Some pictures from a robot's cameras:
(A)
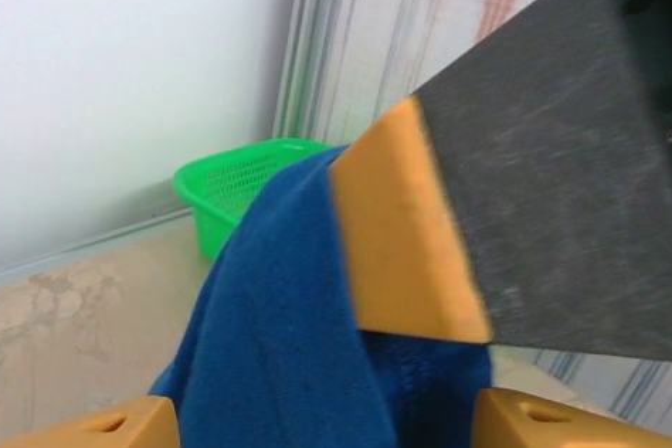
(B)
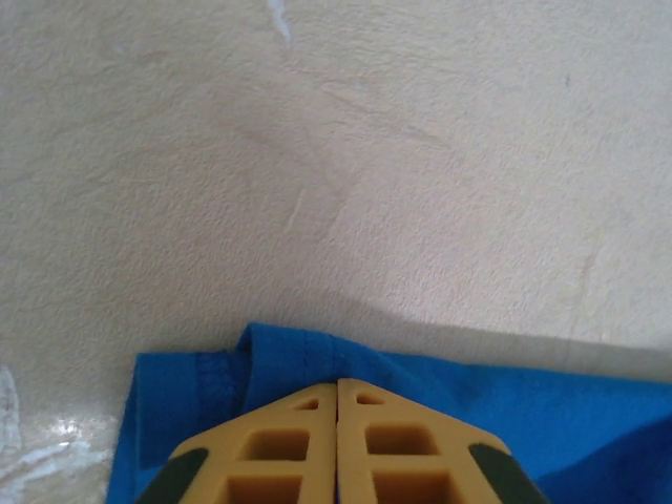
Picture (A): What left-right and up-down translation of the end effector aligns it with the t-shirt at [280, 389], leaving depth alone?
Left 0.7 cm and up 0.7 cm
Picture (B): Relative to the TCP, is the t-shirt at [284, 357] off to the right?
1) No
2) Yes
1
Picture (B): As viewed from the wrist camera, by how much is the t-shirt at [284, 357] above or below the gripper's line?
Up 1.1 cm
